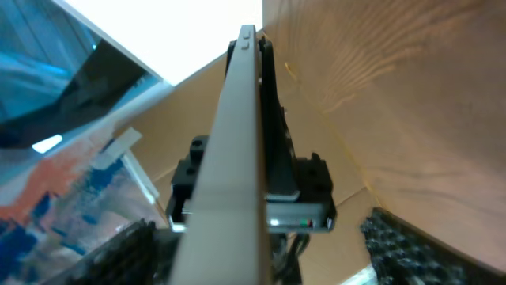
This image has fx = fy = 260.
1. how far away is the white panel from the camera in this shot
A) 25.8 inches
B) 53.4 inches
A) 25.8 inches
